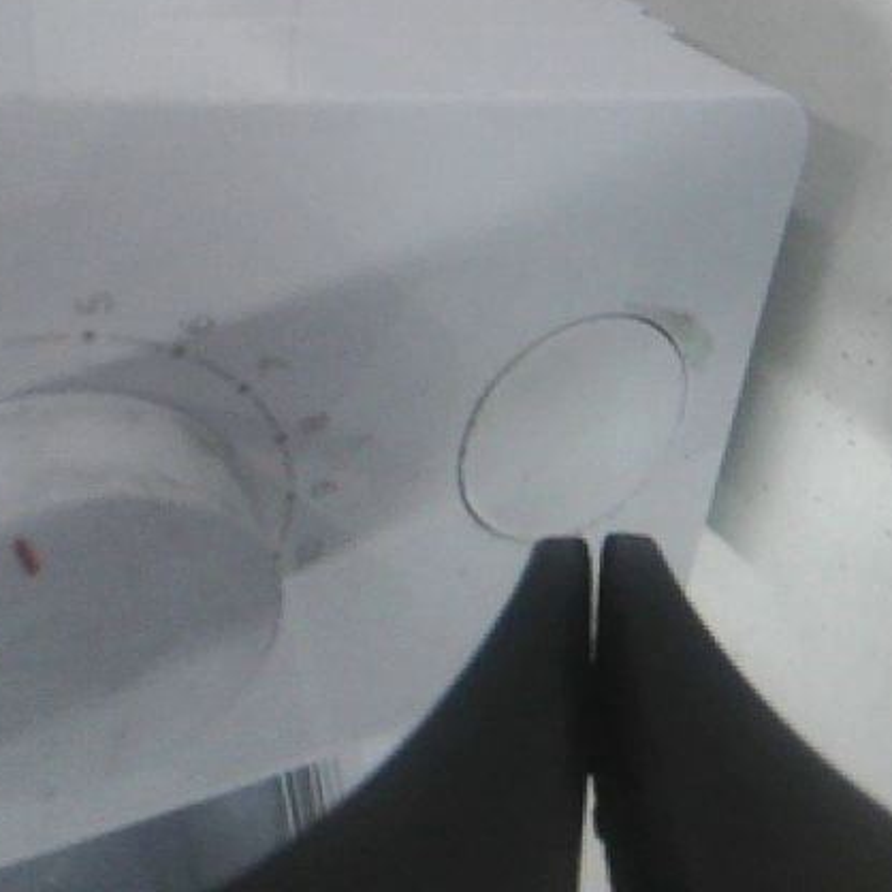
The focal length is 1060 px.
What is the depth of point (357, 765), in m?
0.156
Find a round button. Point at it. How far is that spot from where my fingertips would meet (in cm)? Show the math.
Where the fingertips would meet: pixel (584, 614), depth ~ 12.0 cm
Round button: pixel (575, 423), depth ~ 14.4 cm
Ahead = object depth - fingertip depth = 14.4 - 12.0 = 2.4 cm
Right of the fingertips ~ -0.1 cm
Down from the fingertips ~ -2.0 cm
Straight-line distance = sqrt(ahead**2 + right**2 + down**2) = sqrt(2.4**2 + (-0.1)**2 + (-2.0)**2) = 3.1 cm
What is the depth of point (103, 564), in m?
0.098
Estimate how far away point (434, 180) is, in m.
0.116
